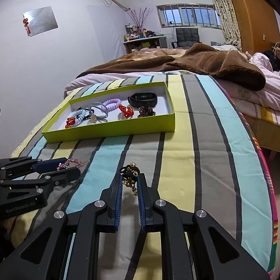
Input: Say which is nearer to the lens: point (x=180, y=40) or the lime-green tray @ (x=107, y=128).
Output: Closer: the lime-green tray @ (x=107, y=128)
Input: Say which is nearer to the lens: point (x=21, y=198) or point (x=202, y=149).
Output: Closer: point (x=21, y=198)
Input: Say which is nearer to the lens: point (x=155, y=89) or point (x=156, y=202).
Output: Closer: point (x=156, y=202)
